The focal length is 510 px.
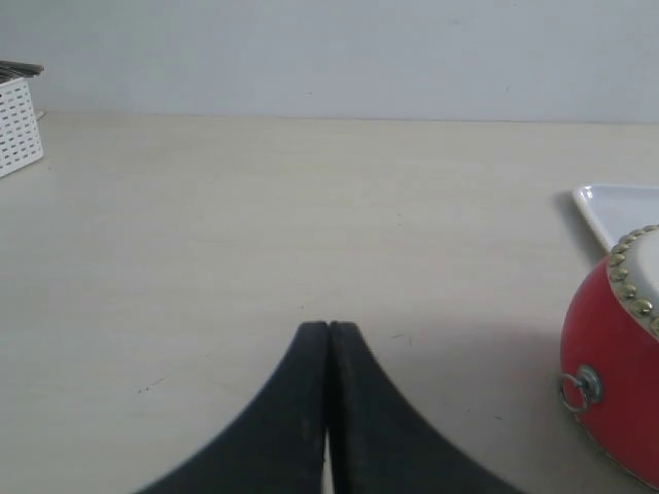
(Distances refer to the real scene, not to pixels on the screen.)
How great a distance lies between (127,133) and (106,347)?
0.351 meters

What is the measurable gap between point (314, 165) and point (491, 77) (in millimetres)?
263

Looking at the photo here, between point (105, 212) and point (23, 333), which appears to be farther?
point (105, 212)

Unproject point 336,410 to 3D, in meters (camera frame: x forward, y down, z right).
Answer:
(0.093, 0.034, 0.002)

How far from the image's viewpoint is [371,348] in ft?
1.144

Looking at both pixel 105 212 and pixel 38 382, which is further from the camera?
pixel 105 212

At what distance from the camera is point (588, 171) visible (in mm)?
564

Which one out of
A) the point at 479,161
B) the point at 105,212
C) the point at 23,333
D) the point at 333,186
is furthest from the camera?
the point at 479,161

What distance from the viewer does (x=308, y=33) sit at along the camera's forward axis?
611 mm

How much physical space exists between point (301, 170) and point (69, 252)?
0.242m

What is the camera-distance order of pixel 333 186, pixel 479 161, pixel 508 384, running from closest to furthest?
pixel 508 384 → pixel 333 186 → pixel 479 161

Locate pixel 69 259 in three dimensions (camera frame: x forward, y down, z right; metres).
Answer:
(0.421, 0.029, -0.212)

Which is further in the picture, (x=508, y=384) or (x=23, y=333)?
(x=23, y=333)

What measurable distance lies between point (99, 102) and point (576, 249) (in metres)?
0.589

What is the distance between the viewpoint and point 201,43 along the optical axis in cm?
62.0

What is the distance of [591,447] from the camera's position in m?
0.293

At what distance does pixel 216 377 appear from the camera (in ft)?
1.073

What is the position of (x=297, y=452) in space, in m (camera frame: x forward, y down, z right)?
(0.067, 0.030, -0.004)

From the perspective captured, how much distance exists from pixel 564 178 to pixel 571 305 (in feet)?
0.955

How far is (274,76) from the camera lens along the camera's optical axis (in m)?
0.644

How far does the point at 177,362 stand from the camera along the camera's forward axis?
13.25 inches

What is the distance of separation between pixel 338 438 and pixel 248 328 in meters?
0.281

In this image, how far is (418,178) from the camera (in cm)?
54.7
